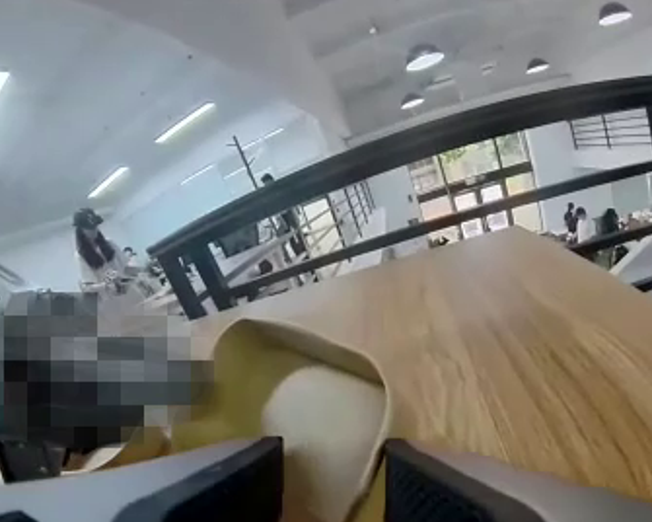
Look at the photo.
The photo places the surface at [442, 106] at a depth of 5.89 meters.
The distance of the surface at [442, 106] from the surface at [218, 176] is about 4.90 meters.
The distance from the camera to the surface at [495, 123] is 0.59 meters.
Relative to the camera, the surface at [218, 176] sits at a depth of 5.46 meters.
